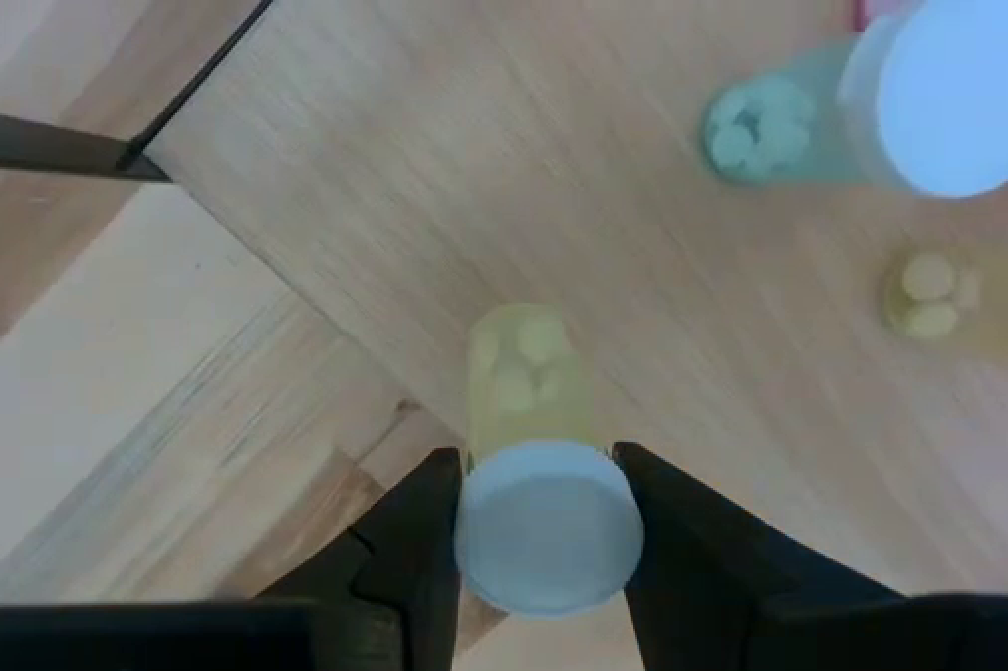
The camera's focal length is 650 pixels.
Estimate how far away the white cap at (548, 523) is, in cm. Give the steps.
Actual size ~ 2.5 cm
Edge pixels: (548, 441), (548, 618)
Size in the image = 618 - 441 = 177 px
Distance = focal length * actual size / size in the image = 650 * 2.5 / 177 = 9.2 cm
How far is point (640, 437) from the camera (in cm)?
15.9
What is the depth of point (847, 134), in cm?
8.9
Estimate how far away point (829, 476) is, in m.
0.164
